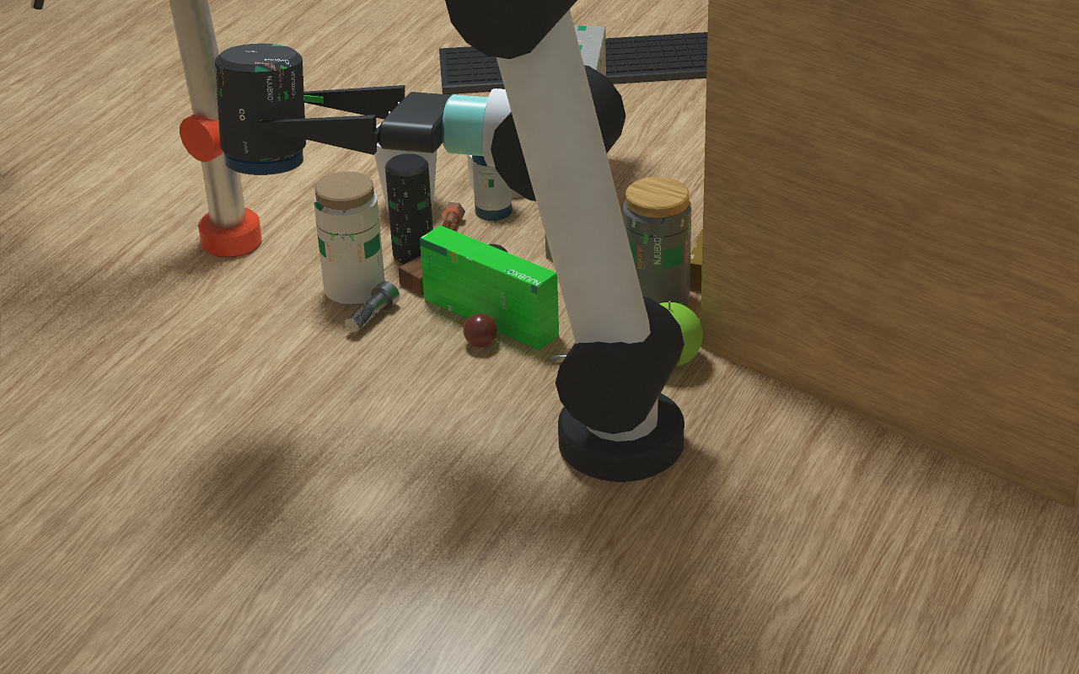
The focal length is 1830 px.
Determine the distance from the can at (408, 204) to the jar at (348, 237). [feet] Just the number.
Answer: 0.4
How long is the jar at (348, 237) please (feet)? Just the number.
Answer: 0.5
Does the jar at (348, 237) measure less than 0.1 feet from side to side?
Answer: No
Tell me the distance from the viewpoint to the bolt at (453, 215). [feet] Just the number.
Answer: 7.7
